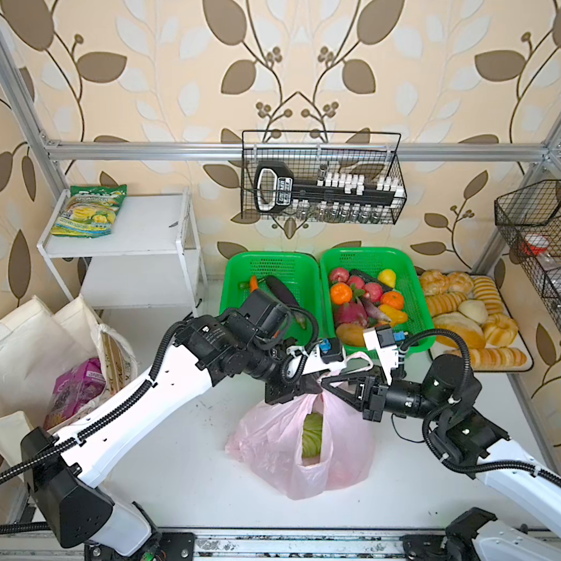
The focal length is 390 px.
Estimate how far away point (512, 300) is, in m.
1.124
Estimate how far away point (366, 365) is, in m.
0.646
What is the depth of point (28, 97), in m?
0.856
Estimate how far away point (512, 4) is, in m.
0.732
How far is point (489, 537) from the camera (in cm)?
62.1
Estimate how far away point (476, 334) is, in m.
1.030
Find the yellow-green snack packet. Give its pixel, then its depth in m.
(89, 212), 0.854 m
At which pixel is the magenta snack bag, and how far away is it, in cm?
(85, 380), 83.8 cm
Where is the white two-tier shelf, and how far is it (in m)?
(151, 255), 0.825 m
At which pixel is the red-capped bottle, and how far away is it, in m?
(536, 245), 0.821 m
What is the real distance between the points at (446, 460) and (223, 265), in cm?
80.5
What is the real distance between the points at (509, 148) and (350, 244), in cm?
44.1
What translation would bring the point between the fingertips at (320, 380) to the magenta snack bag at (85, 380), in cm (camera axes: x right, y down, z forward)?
-47.6, 2.9, 17.3
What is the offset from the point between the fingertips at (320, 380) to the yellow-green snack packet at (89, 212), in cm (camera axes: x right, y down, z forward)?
-47.4, -33.5, 18.9
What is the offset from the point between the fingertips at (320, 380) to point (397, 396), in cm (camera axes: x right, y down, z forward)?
11.4, 1.8, -4.7
